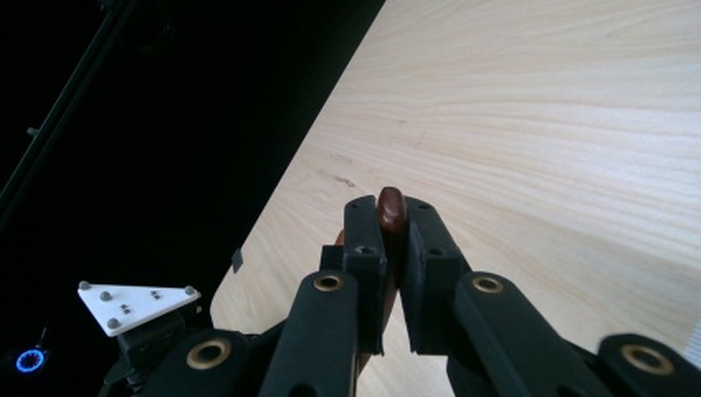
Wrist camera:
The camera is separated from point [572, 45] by 24.7 cm.
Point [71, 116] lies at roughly 89.1 cm from the camera.
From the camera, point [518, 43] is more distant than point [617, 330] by 13.2 cm.
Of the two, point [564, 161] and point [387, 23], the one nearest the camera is point [564, 161].
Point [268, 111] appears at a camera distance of 111.0 cm.
